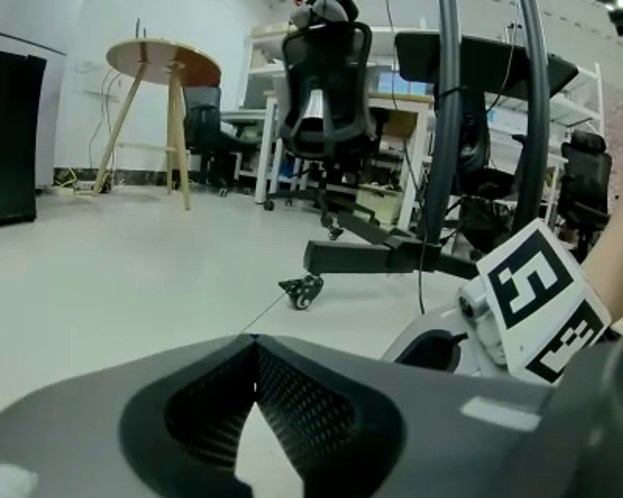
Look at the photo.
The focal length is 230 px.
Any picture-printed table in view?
no
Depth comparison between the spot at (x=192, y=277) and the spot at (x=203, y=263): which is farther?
spot at (x=203, y=263)
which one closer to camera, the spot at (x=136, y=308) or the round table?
spot at (x=136, y=308)
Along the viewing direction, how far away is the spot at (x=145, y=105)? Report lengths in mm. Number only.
1194
